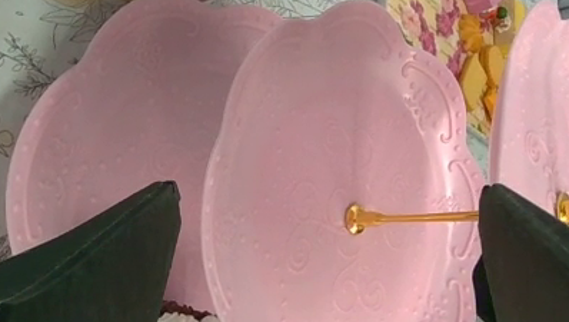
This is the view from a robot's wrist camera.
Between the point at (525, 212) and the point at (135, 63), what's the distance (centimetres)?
24.3 centimetres
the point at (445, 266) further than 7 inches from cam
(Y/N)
Y
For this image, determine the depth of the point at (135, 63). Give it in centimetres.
31.8 centimetres
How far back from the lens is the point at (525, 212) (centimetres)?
11.7 centimetres
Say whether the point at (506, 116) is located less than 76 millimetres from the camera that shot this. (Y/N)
N
